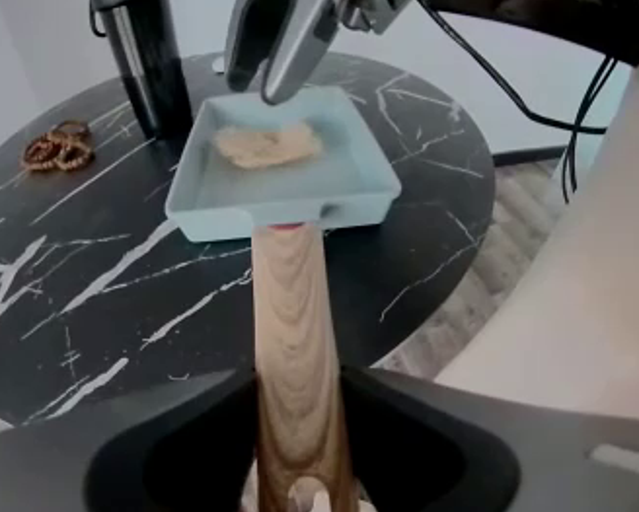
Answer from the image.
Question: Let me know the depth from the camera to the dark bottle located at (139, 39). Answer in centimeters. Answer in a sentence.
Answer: The dark bottle located at (139, 39) is at a depth of 22.3 cm.

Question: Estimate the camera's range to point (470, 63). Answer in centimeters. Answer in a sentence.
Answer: The distance between the lens and point (470, 63) is 97.9 cm.

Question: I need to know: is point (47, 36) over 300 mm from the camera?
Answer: yep

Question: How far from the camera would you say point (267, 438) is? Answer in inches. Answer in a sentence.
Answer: From the lens, point (267, 438) is about 3.4 in away.

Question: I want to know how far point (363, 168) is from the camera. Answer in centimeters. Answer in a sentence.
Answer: From the lens, point (363, 168) is about 24.6 cm away.

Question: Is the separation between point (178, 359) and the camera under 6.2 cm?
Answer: nope

